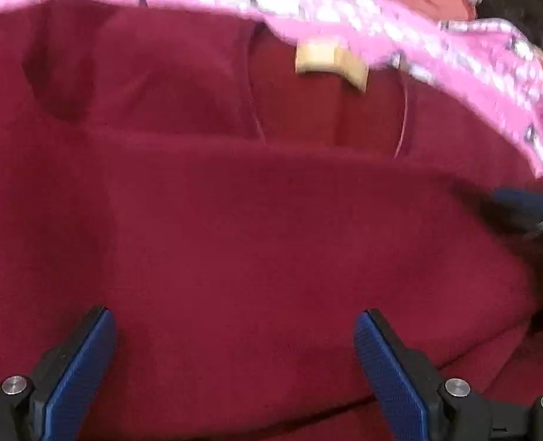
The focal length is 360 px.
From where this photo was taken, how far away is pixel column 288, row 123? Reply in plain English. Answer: The range from the camera to pixel column 288, row 123 is 18.1 cm.
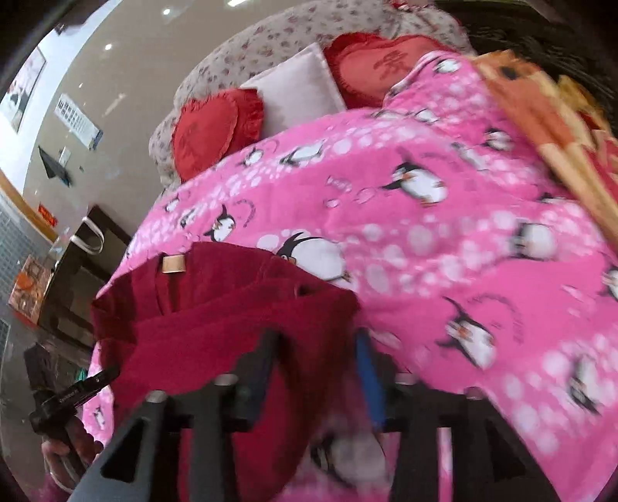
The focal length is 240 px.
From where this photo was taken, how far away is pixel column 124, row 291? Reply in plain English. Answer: The range from the camera to pixel column 124, row 291 is 29.0 cm.
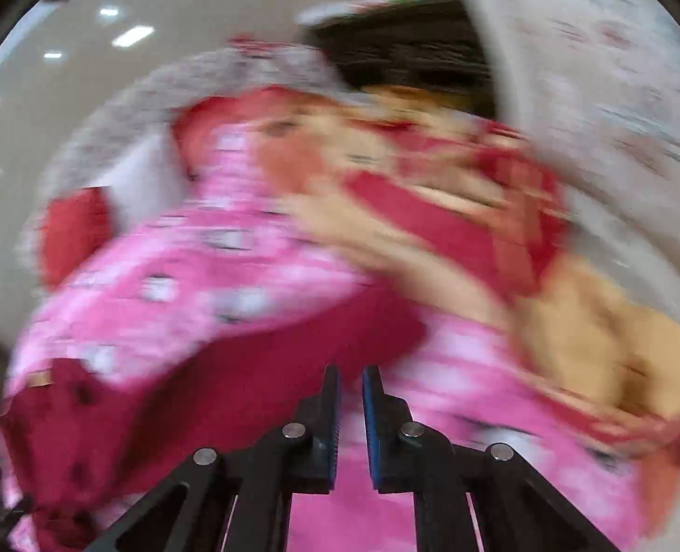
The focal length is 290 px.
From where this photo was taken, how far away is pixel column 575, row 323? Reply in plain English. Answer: The range from the camera to pixel column 575, row 323 is 14.2 cm.
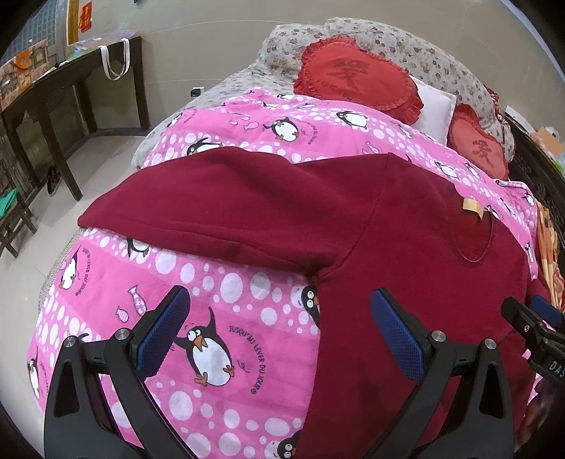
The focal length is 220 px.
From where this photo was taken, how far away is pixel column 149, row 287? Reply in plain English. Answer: The range from the camera to pixel column 149, row 287 is 14.8 cm.
